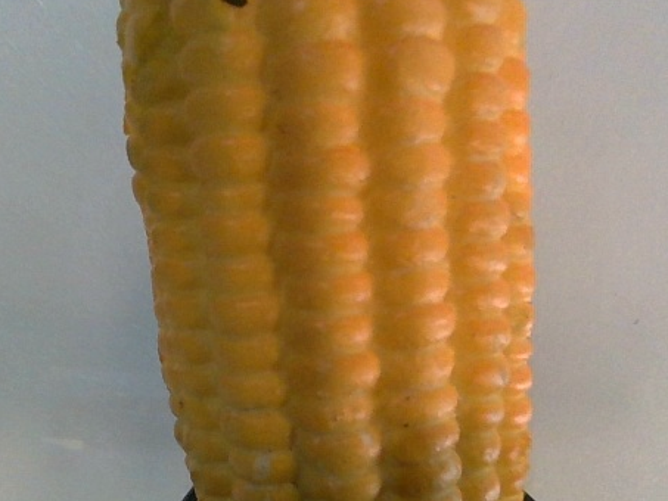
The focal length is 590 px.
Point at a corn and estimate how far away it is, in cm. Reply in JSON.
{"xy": [326, 121], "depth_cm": 5.4}
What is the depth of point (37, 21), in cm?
15.3
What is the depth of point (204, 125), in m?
0.06
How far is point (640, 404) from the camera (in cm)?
15.2
